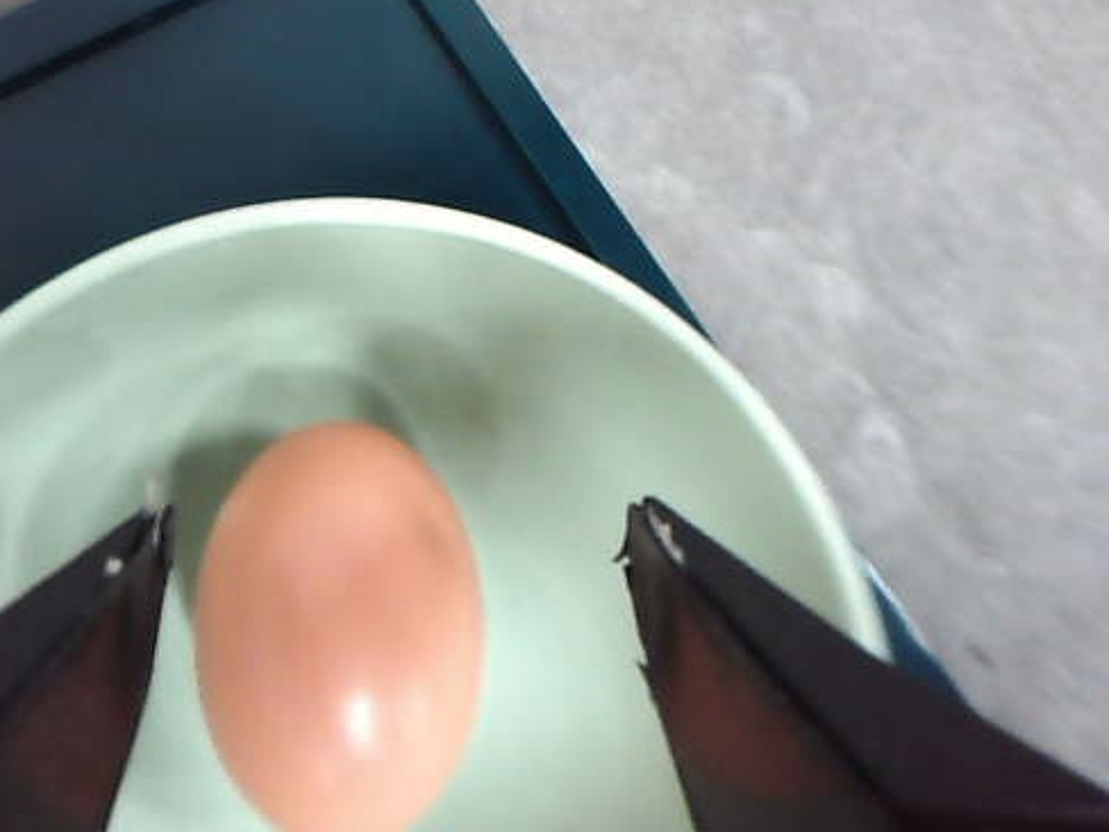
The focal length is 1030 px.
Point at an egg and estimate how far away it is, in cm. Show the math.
Pixel: (339, 598)
Edge pixels: (196, 627), (482, 627)
Size in pixels = 482 − 196 = 286 px
Actual size ≈ 4.0 cm
Depth = focal length × actual size / size in pixels = 1030 × 4.0 / 286 = 14.4 cm
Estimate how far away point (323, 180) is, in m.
0.20
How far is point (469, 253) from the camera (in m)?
0.14
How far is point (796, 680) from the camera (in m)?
0.09
